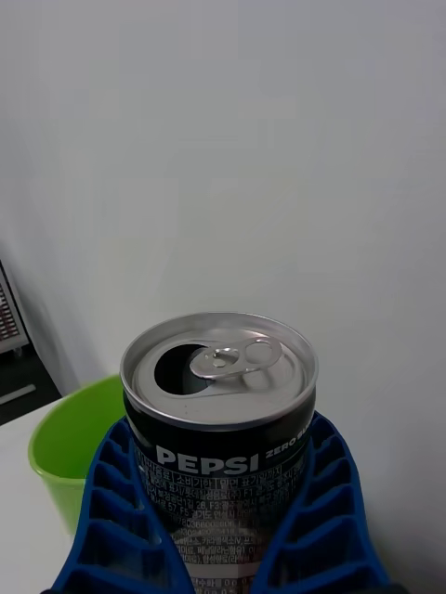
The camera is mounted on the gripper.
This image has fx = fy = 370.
- Estimate the true distance between the spot at (230,204) and the spot at (406,148). Round it. Use a full sentence.
- From the spot at (230,204) to the spot at (406,148) it is 13 centimetres.
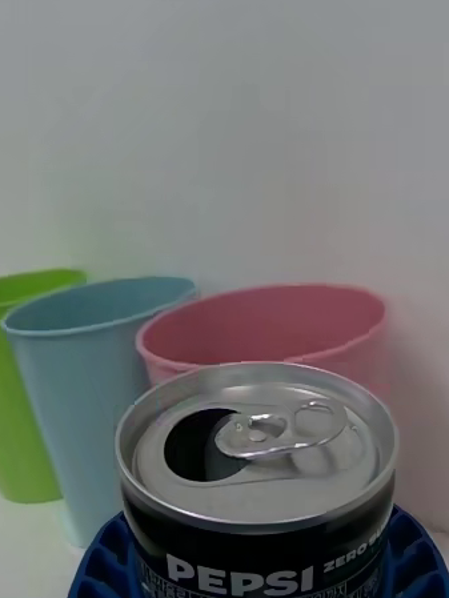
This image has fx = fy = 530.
- Estimate the true distance between the spot at (297,353) and the spot at (257,75). Round it. Use a full sentence.
- From the spot at (297,353) to the spot at (257,75) it is 22 centimetres.
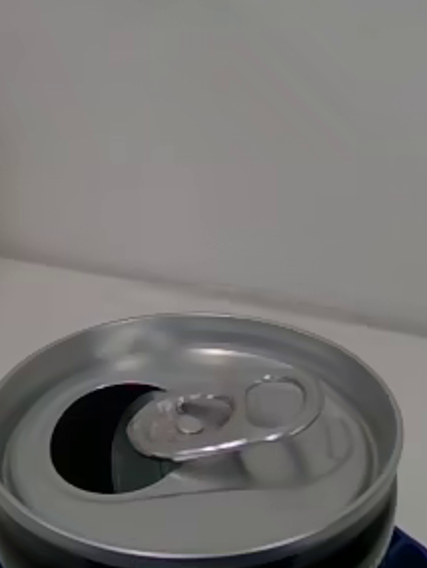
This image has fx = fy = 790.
- Estimate the true distance between the spot at (282,160) and the spot at (338,319). Round it. Use a full sentence.
- From the spot at (282,160) to the spot at (338,319) it is 8 centimetres.
